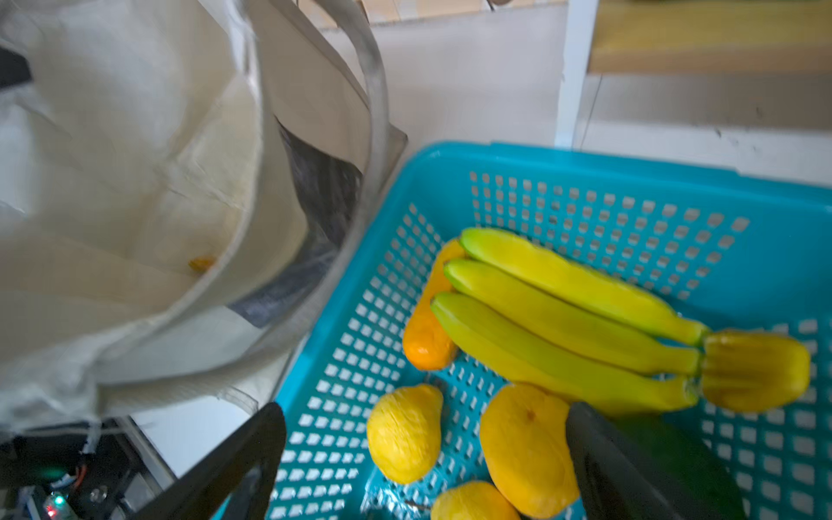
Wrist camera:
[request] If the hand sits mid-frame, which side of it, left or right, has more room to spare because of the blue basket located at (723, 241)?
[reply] Left.
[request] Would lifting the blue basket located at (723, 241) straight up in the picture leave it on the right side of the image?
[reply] Yes.
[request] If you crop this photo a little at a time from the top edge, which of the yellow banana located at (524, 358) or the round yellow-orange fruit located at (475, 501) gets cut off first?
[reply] The yellow banana.
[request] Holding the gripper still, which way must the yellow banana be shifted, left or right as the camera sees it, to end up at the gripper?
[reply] Left.
